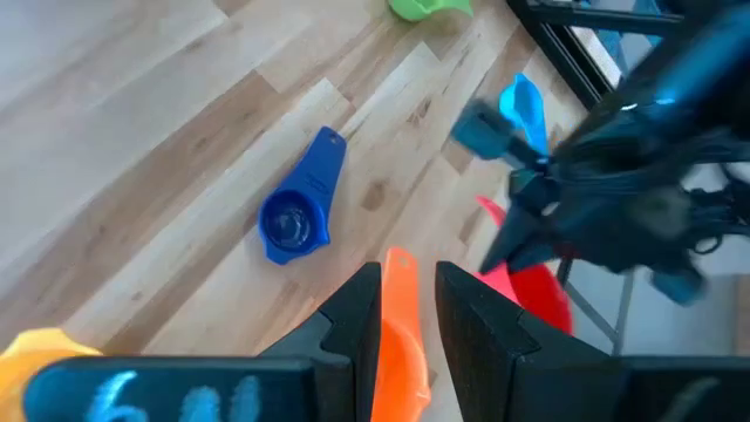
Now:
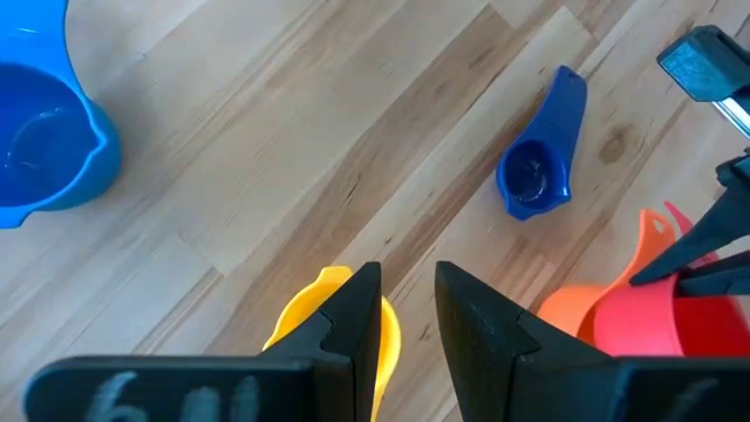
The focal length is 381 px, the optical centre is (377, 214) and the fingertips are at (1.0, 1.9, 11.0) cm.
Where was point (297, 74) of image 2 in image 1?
[29, 116]
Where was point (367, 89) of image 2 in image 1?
[118, 138]
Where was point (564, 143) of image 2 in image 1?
[322, 193]
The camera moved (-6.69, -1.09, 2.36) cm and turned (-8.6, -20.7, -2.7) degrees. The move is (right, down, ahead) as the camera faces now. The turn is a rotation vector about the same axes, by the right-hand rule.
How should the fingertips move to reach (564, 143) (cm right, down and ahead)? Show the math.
Match in image 1: (322, 193)
Lens distortion: small
Corrected for the turn = (322, 193) rotated by (8.6, 20.7, 2.7) degrees = (464, 134)
Disparity in x = 464 − 564 = -100 px
Pixels from centre = 464 − 377 = 87 px
Depth = (focal length × move right − pixels from centre × move ahead) ÷ disparity = (381 × (-6.69) − 87 × 2.36) ÷ (-100) = (-2548.89 − 205.32) ÷ (-100) = -2754.21 ÷ (-100) = 27.5 cm
Right of the camera = (x − centre x) × depth ÷ focal length = (564 − 377) × 27.5 ÷ 381 = 13.5 cm
Down from the camera = (y − centre y) × depth ÷ focal length = (143 − 214) × 27.5 ÷ 381 = -5.1 cm
From the fingertips = (right, down, depth) − fingertips = (13.5, -5.1, 27.5) − (1.0, 1.9, 11.0) = (12.5, -7.0, 16.5) cm
If I closed now, would that point be between the fingertips? no
